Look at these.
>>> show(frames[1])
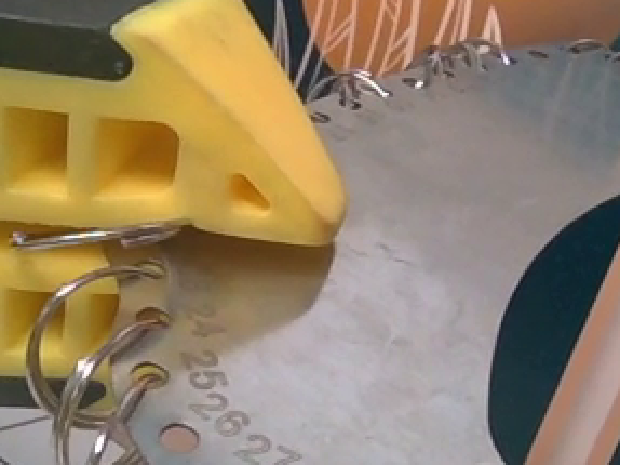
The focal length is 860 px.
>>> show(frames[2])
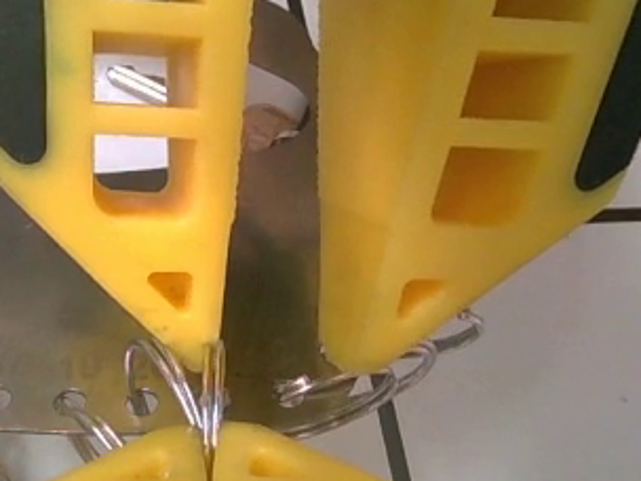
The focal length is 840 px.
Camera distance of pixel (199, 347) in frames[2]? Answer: 10 centimeters.
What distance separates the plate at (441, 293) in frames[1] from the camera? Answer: 13 centimeters.
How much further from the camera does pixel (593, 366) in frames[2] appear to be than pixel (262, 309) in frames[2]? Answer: 5 centimeters.
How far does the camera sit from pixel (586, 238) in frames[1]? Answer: 51 centimeters.
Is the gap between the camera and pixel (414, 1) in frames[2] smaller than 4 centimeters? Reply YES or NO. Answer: NO.
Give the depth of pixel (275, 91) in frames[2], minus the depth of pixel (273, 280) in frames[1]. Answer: 8 centimeters.
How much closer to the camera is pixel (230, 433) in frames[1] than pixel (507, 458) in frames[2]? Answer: 9 centimeters.
